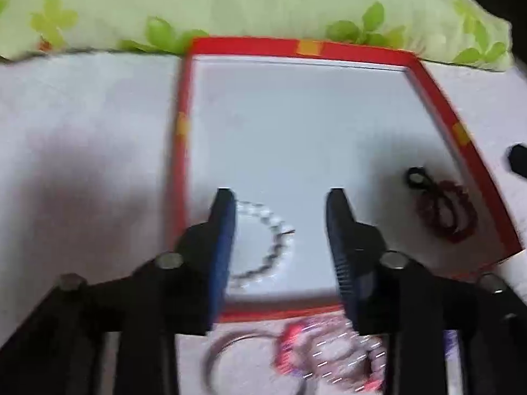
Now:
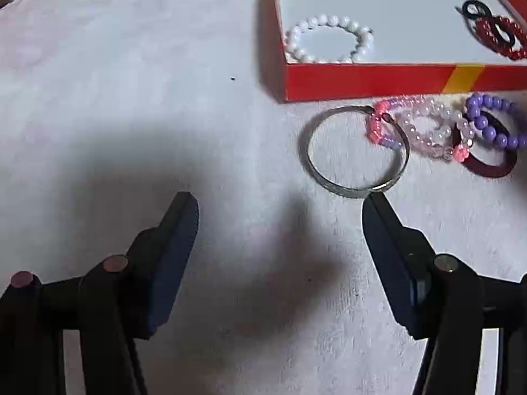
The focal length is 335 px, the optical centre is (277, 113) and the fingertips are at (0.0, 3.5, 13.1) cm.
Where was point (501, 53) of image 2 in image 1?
[439, 236]
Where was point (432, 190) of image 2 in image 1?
out of view
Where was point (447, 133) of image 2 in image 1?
[358, 362]
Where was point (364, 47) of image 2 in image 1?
[282, 257]
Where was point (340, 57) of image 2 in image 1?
[252, 265]
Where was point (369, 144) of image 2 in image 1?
[275, 374]
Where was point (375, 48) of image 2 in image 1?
[294, 254]
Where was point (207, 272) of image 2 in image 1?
out of view
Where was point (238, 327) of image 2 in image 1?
out of view
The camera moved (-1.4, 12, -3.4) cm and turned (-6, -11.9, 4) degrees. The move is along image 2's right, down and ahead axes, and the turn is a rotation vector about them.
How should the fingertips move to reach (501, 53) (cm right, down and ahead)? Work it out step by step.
Match in image 1: (439, 236)
Lens distortion: too large to triangulate
Estimated depth ≈ 24.7 cm
Right of the camera ≈ 20.0 cm
Down from the camera ≈ -5.4 cm
From the fingertips = (right, down, depth) - fingertips = (20.0, -5.4, 24.7) - (0.0, 3.5, 13.1) = (20.0, -8.9, 11.6) cm
Is that point where the fingertips would close? no
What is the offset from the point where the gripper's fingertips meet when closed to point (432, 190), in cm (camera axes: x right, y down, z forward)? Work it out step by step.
Match in image 1: out of view, so can't triangulate
Estimated depth ≈ 17.8 cm
Right of the camera ≈ 9.1 cm
Down from the camera ≈ 4.6 cm
From the fingertips = (right, down, depth) - fingertips = (9.1, 4.6, 17.8) - (0.0, 3.5, 13.1) = (9.1, 1.1, 4.7) cm
Is that point where the fingertips would close? no
